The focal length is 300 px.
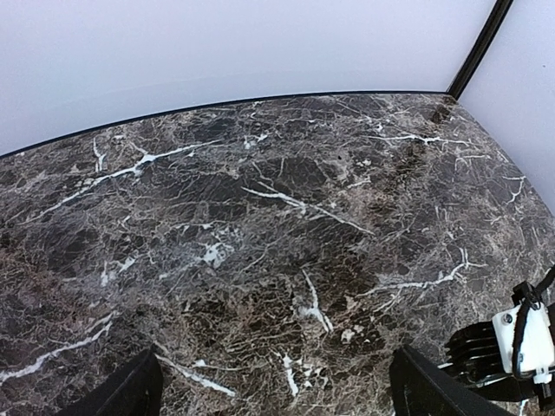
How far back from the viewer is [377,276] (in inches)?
12.46

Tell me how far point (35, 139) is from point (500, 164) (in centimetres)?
89.5

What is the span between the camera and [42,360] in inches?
7.95

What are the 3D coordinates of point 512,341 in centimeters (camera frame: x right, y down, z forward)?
(13.4, 7.4, 11.5)

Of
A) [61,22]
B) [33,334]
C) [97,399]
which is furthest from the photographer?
[61,22]

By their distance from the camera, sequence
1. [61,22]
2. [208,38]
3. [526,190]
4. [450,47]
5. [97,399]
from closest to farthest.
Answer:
[97,399], [61,22], [208,38], [526,190], [450,47]

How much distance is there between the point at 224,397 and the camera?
0.222 m

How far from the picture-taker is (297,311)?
0.280m

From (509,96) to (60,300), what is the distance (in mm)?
969

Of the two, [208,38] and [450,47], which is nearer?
[208,38]

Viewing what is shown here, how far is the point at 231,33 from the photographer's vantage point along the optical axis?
1.255 ft

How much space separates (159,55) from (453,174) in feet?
1.683

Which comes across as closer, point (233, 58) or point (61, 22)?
point (61, 22)

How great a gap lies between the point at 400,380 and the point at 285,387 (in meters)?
0.186

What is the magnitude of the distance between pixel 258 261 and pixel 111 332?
16.6cm

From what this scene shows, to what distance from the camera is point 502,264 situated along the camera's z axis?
0.355 meters

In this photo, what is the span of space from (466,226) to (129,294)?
0.456 metres

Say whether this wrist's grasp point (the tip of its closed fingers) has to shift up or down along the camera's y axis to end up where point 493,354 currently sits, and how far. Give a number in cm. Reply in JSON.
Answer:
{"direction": "down", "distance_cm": 2.4}

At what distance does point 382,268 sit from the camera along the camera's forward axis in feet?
1.062

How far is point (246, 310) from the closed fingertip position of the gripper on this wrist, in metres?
0.188

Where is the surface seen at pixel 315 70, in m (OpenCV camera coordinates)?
(0.081, -0.252, 0.497)

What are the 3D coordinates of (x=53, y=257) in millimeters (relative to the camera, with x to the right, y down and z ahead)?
(-237, 53, 263)

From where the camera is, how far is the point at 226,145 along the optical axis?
39.7 centimetres

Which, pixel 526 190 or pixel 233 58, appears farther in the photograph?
pixel 526 190

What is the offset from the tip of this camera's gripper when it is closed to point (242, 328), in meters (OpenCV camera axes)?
(-0.029, 0.057, 0.170)

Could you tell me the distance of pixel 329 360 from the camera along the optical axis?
0.255m

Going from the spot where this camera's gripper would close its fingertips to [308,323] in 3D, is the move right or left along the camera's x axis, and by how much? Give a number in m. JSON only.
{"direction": "right", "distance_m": 0.035}
